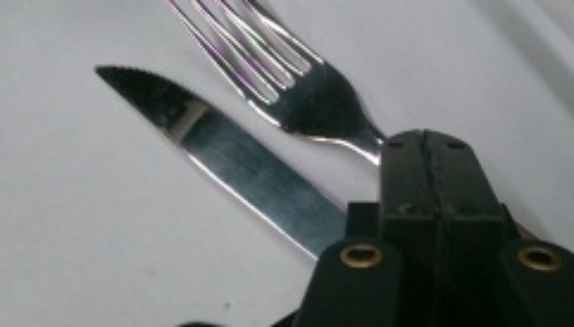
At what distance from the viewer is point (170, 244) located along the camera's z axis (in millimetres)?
139

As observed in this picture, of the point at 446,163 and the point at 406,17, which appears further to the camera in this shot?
the point at 406,17

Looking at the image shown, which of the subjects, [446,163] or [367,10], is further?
[367,10]

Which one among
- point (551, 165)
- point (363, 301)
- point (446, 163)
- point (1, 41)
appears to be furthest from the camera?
point (1, 41)

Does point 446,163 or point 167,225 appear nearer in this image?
point 446,163

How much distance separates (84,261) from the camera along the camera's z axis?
143mm

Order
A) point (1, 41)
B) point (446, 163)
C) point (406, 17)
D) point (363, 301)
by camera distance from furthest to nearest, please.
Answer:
point (1, 41)
point (406, 17)
point (446, 163)
point (363, 301)

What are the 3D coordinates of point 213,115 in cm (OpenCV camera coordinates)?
(-2.0, -1.4, 15.1)

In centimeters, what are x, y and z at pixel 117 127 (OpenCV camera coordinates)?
(-4.8, -1.1, 15.7)

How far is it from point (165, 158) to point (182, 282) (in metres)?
0.035

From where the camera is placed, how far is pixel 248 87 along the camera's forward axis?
153 millimetres

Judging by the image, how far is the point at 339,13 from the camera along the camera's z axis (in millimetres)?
157

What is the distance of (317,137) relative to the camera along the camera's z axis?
14.0cm

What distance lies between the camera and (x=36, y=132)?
0.534 feet

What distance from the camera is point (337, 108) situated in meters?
0.141

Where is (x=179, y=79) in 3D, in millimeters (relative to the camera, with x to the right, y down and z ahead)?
(-31, -25, 159)

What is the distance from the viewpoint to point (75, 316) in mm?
137

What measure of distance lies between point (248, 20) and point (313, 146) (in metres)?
0.050

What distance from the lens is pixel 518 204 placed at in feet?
0.401

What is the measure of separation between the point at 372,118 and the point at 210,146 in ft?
0.148

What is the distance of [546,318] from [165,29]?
145 millimetres

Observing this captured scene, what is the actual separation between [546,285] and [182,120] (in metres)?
0.114

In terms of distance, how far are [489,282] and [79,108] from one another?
13.2cm
